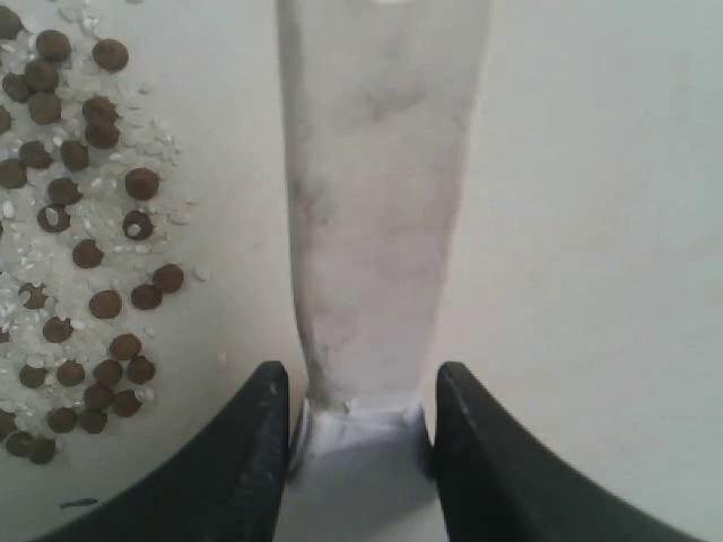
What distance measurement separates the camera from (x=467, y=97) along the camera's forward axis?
0.128 metres

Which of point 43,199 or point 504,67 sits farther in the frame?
point 43,199

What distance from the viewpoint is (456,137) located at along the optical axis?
130 millimetres

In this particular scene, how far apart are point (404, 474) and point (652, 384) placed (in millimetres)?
73

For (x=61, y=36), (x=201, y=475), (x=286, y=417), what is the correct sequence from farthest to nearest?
(x=61, y=36), (x=286, y=417), (x=201, y=475)

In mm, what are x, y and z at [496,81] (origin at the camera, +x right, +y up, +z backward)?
(31, 38, -127)

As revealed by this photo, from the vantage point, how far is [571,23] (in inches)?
4.84

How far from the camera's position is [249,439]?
8.5 cm

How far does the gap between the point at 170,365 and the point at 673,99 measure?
14.7cm

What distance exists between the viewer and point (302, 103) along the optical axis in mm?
132

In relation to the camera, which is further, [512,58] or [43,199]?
[43,199]

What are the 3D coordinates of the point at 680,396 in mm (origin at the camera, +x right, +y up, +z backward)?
(83, -38, -145)

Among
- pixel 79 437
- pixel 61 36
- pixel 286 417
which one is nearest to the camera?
pixel 286 417

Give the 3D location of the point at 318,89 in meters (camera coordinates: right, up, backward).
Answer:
(-0.010, 0.037, -0.129)

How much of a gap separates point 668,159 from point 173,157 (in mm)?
120

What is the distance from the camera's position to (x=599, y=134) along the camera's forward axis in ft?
0.423

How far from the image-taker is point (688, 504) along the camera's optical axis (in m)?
0.154

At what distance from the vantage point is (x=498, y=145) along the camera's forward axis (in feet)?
0.432

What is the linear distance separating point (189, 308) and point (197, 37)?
0.236 ft

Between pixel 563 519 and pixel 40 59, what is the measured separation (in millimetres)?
149

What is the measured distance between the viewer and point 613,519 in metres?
0.065

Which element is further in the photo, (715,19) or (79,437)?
(79,437)

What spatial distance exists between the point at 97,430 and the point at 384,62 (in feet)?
0.453
